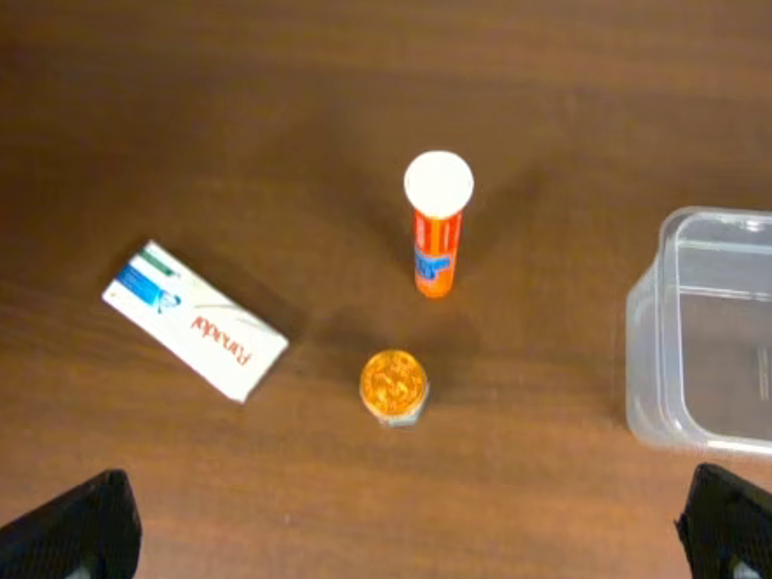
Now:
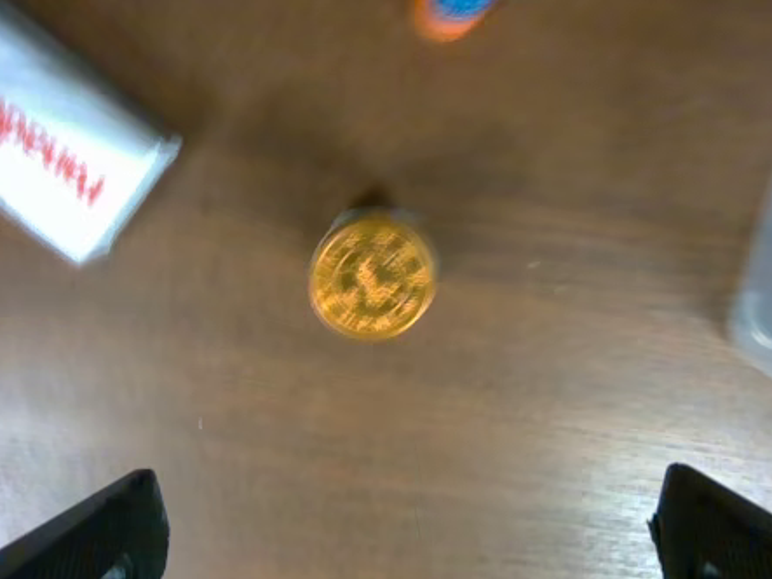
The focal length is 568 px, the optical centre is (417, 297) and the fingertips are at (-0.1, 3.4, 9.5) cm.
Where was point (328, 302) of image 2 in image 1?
[369, 395]
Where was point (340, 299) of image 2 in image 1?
[375, 392]
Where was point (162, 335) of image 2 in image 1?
[268, 453]
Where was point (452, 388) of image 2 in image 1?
[453, 481]
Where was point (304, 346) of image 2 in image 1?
[355, 457]
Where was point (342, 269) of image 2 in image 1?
[376, 376]
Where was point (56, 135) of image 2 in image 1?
[231, 334]
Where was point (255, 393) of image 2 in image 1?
[323, 493]
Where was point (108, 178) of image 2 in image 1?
[253, 354]
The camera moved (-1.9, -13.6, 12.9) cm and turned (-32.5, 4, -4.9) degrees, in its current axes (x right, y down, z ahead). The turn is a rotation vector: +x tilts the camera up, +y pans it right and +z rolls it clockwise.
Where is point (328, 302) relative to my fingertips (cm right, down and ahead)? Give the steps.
Match in image 1: (369, 395)
Lens distortion: small
Without the rotation = (369, 395) rotated by (32.5, -4, 4.9) degrees = (329, 52)
Shift in y = 52 - 302 = -250 px
Pixels from centre = 52 - 297 = -245 px
Depth = (focal length * move down - pixels from centre * move ahead) / shift = (568 * (-13.6) - (-245) * 12.9) / (-250) = (-7724.8 - (-3160.5)) / (-250) = -4564.3 / (-250) = 18.3 cm
Right of the camera = (x - centre x) * depth / focal length = (328 - 417) * 18.3 / 568 = -2.9 cm
Down from the camera = (y - centre y) * depth / focal length = (302 - 297) * 18.3 / 568 = 0.2 cm
Offset = (right, down, depth) - fingertips = (-2.9, 0.2, 18.3) - (-0.1, 3.4, 9.5) = (-2.8, -3.2, 8.8) cm
Would closing now pinch that exact spot? no
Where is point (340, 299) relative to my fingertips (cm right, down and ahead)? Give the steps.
Match in image 1: (375, 392)
Lens distortion: small
Without the rotation = (375, 392) rotated by (32.5, -4, 4.9) degrees = (335, 49)
Shift in y = 49 - 299 = -250 px
Pixels from centre = 49 - 297 = -248 px
Depth = (focal length * move down - pixels from centre * move ahead) / shift = (568 * (-13.6) - (-248) * 12.9) / (-250) = (-7724.8 - (-3199.2)) / (-250) = -4525.6 / (-250) = 18.1 cm
Right of the camera = (x - centre x) * depth / focal length = (340 - 417) * 18.1 / 568 = -2.5 cm
Down from the camera = (y - centre y) * depth / focal length = (299 - 297) * 18.1 / 568 = 0.1 cm
Offset = (right, down, depth) - fingertips = (-2.5, 0.1, 18.1) - (-0.1, 3.4, 9.5) = (-2.4, -3.3, 8.6) cm
Would closing now pinch that exact spot? no
